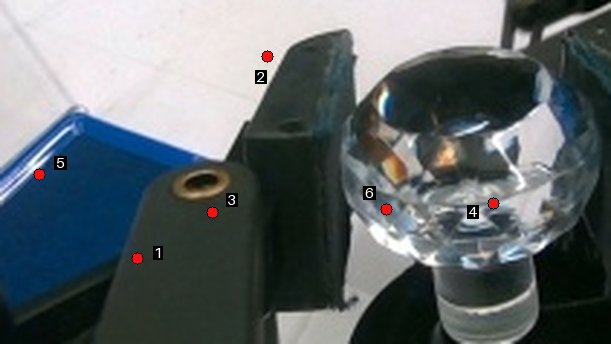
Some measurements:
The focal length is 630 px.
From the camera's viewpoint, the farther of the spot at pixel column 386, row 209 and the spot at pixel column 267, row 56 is the spot at pixel column 267, row 56.
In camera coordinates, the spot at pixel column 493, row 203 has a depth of 3.2 in.
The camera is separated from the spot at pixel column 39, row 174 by 9.5 in.
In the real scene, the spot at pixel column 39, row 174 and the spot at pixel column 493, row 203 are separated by 7.8 in, point to point.
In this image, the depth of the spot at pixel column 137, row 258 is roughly 2.8 in.
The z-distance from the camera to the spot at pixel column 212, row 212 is 3.0 in.
